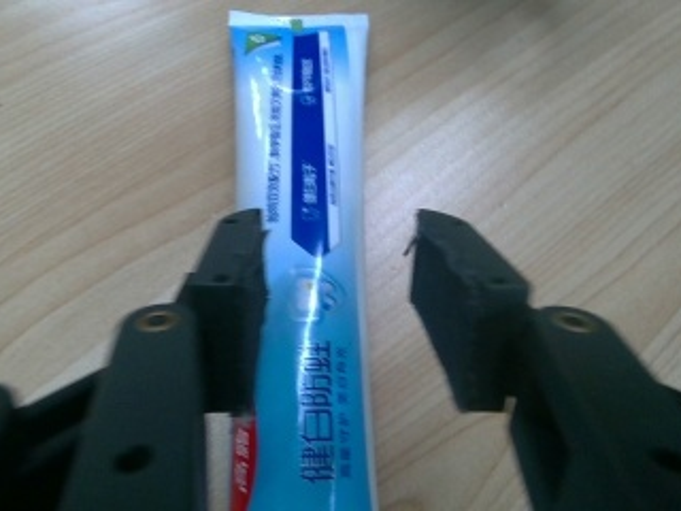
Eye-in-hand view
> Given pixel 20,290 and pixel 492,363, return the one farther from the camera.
Given pixel 20,290 and pixel 492,363, the farther one from the lens is pixel 20,290.
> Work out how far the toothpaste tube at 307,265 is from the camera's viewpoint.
The camera is separated from the toothpaste tube at 307,265 by 13.2 cm.
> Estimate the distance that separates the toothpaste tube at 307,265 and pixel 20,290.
The distance from the toothpaste tube at 307,265 to pixel 20,290 is 10.2 cm.
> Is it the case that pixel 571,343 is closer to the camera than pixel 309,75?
Yes.
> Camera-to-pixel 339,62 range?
The photo places pixel 339,62 at a depth of 16.0 cm.
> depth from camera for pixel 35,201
The estimated depth of pixel 35,201 from the camera is 16.3 cm.
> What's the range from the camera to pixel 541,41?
Seen from the camera, pixel 541,41 lies at a depth of 20.8 cm.
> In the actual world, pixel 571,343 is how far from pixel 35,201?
The distance from pixel 571,343 to pixel 35,201 is 17.7 cm.
